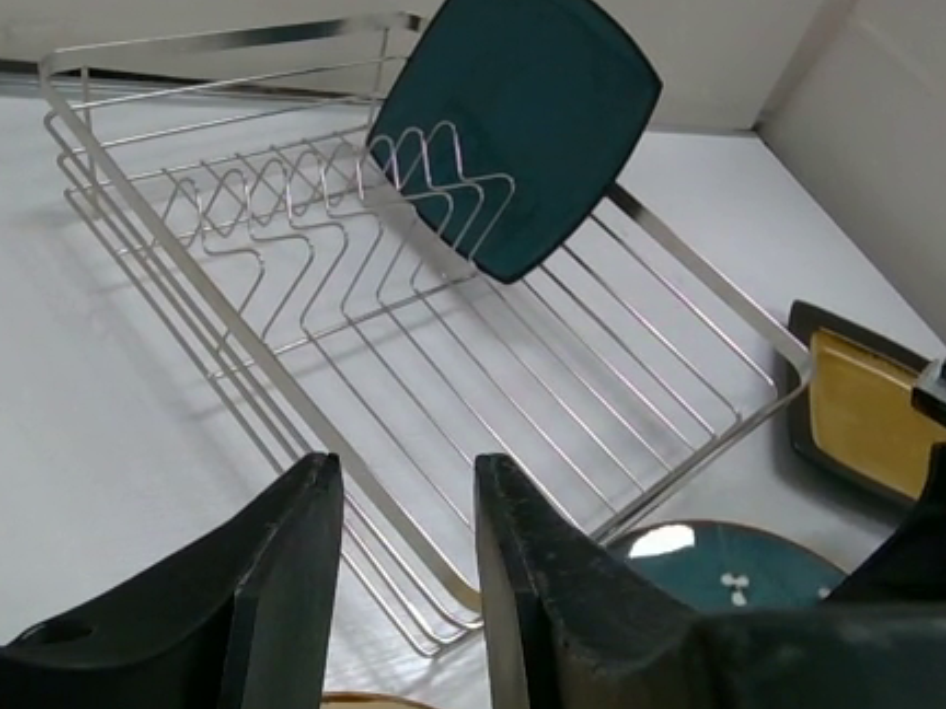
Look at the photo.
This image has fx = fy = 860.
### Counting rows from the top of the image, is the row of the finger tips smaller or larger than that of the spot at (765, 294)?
larger

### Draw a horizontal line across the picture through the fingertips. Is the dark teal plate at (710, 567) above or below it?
below

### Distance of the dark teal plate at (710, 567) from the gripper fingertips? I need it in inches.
16

